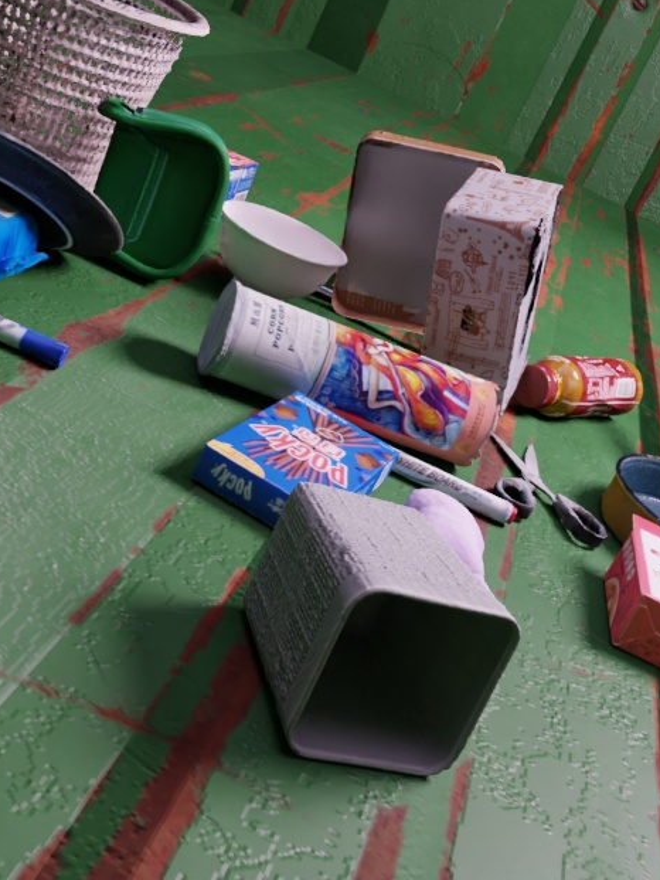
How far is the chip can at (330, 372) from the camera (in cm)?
94.7
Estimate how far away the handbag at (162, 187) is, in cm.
104.7
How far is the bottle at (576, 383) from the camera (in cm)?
122.7
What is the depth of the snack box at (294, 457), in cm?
82.8
